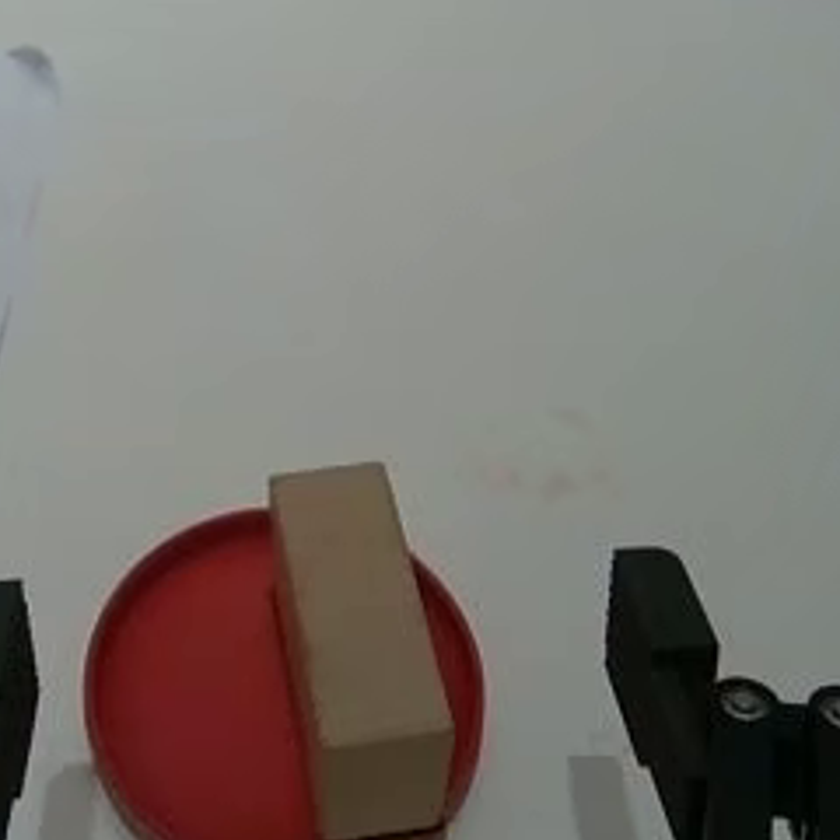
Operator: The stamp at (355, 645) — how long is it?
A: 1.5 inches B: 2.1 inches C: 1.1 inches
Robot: B
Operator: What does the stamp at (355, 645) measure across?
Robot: 0.8 inches
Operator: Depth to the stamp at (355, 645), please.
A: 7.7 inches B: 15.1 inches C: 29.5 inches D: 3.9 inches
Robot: A
